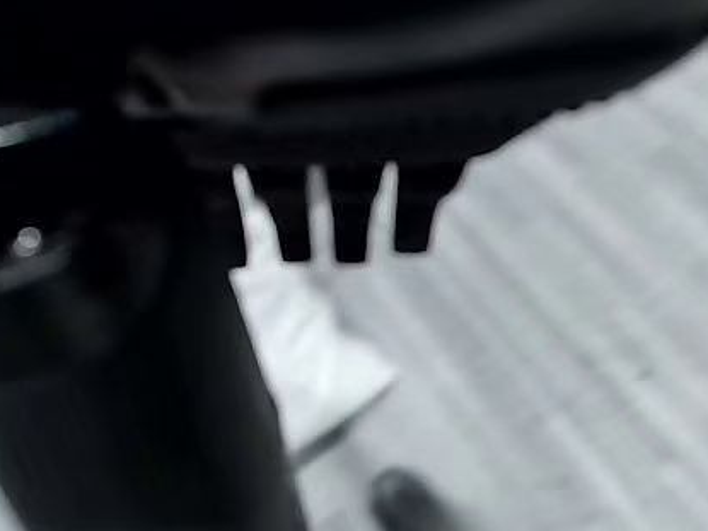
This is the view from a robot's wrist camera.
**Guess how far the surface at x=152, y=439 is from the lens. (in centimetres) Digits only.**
6.2

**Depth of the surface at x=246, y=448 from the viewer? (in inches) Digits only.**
2.8

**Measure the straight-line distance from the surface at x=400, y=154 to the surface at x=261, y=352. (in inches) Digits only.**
20.0

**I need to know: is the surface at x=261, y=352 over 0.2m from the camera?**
Yep.

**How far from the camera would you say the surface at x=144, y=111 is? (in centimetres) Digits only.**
5.6

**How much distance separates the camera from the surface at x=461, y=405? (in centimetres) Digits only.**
60.8

